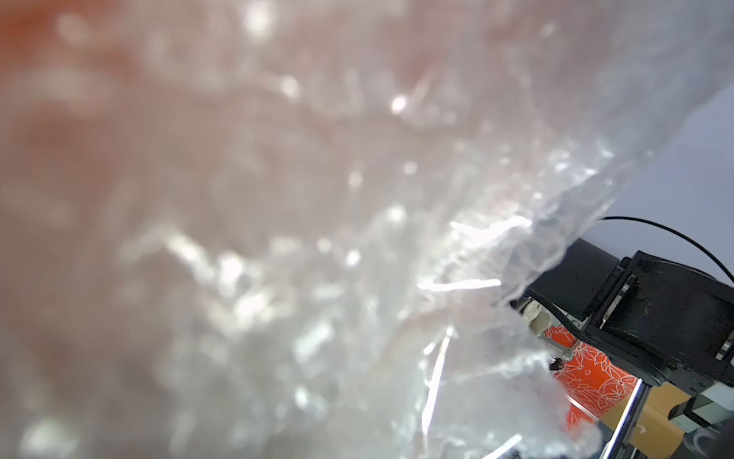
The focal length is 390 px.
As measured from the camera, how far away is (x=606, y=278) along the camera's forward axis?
1.381ft

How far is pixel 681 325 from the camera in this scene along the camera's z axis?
0.376 meters

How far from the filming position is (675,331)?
37.5cm

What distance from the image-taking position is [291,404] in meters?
0.096

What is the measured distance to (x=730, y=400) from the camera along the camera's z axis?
342 millimetres

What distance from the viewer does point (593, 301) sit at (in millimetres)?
413

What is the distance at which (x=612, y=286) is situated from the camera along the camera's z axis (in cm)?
41.3

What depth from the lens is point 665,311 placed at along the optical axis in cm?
38.5

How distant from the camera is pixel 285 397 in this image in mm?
95
